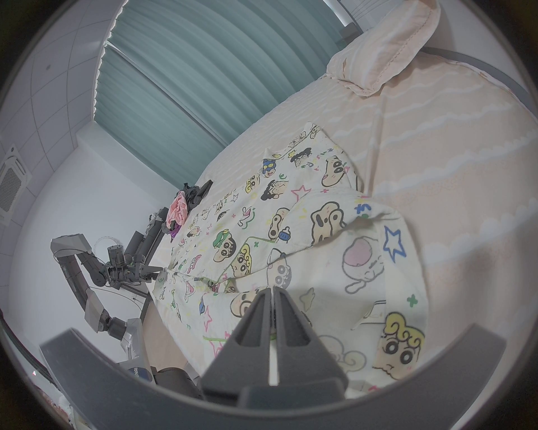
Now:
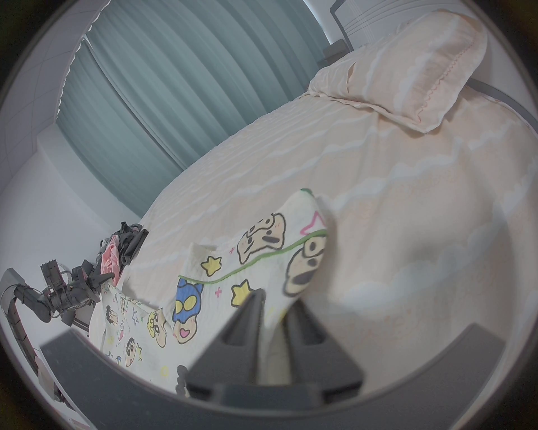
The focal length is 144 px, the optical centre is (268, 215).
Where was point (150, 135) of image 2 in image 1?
[193, 120]
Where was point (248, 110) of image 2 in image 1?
[278, 90]
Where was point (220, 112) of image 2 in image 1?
[254, 95]
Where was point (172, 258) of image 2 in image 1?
[247, 173]
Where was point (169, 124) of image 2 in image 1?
[209, 109]
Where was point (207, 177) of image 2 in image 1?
[257, 140]
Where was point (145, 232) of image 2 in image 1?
[211, 181]
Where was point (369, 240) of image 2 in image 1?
[327, 132]
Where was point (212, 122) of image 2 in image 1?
[247, 103]
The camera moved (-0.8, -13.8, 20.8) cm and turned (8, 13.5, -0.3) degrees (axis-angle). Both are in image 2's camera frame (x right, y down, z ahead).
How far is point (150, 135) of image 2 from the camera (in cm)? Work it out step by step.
In image 1: (193, 120)
Lens distortion: too large to triangulate
Depth by eye ≈ 110.2 cm
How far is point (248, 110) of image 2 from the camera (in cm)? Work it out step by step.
In image 1: (278, 90)
Lens distortion: too large to triangulate
Depth by eye ≈ 103.1 cm
